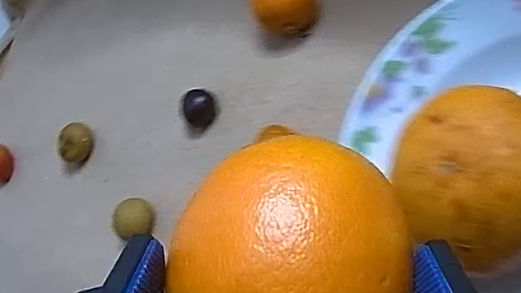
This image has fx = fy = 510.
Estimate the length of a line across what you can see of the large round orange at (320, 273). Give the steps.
Physical size ≈ 5.8 cm
Opposite edges: (166, 280), (411, 269)
Apparent size = sqrt((411 - 166)^2 + (280 - 269)^2) = 245 px
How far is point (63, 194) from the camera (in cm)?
35.1
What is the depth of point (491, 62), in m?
0.217
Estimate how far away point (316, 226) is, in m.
0.107
